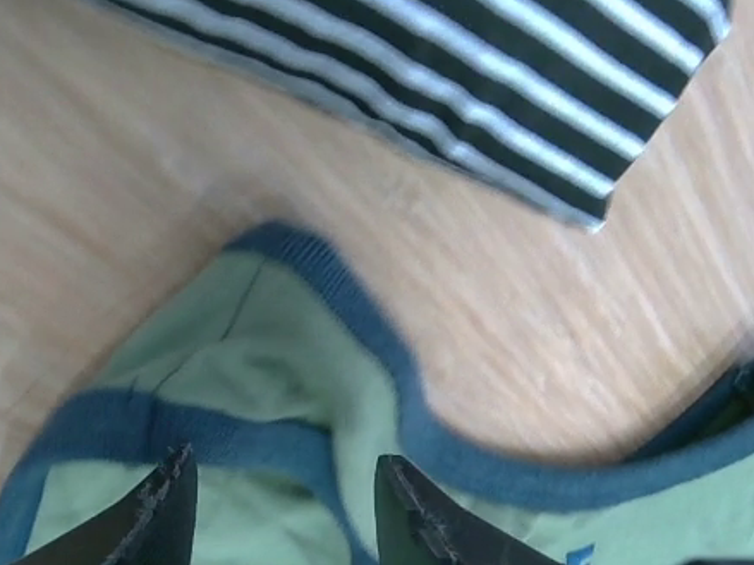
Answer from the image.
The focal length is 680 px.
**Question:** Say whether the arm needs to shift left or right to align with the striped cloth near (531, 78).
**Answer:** right

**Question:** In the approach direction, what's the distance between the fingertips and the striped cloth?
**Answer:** 0.046 m

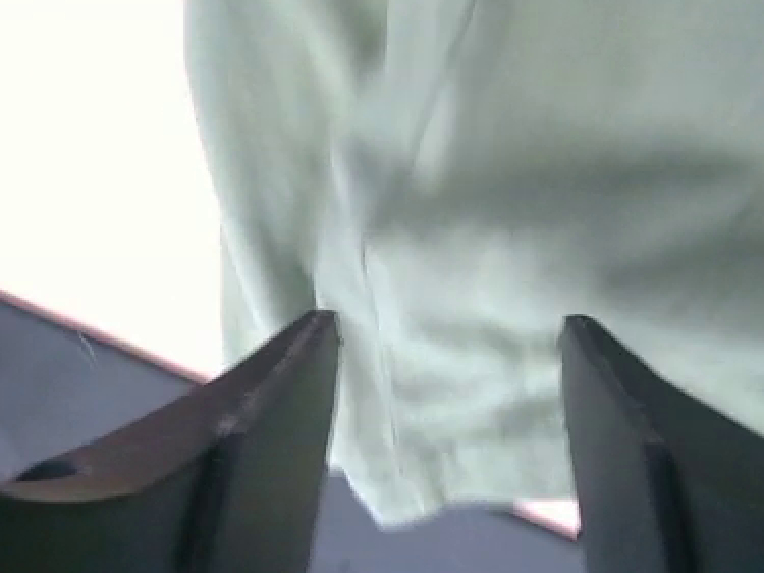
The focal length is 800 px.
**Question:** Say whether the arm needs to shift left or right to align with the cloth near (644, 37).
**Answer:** right

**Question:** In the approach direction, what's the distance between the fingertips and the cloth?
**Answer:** 0.086 m

